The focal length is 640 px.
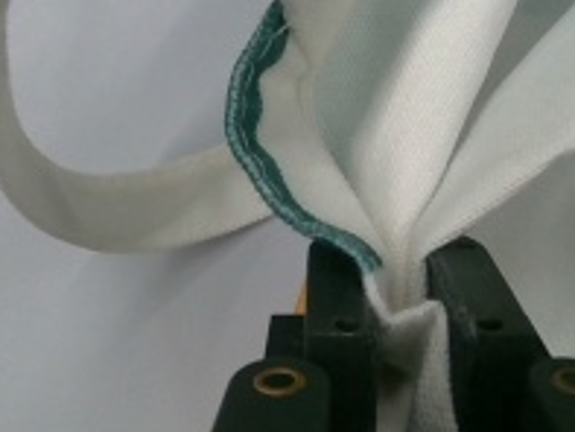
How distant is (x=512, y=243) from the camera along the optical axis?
0.473ft

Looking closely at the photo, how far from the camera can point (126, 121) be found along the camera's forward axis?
0.181 meters

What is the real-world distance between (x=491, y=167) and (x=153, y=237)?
98mm

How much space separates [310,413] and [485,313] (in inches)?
1.12

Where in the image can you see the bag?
[523,83]

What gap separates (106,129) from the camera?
0.596 feet

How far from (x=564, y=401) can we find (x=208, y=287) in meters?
0.111

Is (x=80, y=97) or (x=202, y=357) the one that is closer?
(x=202, y=357)

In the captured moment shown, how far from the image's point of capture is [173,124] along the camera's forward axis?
0.178 metres

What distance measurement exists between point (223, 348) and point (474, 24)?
0.099 metres

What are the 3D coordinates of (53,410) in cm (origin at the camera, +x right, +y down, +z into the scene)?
(-5.9, 4.9, 16.2)

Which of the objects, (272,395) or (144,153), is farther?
(144,153)

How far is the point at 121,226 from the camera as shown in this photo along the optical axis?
0.164m

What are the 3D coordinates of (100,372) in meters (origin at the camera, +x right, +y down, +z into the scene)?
(-0.047, 0.040, 0.163)

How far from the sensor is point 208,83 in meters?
0.180

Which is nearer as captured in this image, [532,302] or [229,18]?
[532,302]

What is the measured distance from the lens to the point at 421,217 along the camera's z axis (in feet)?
0.328

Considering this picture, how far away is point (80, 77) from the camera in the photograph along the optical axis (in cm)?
18.8
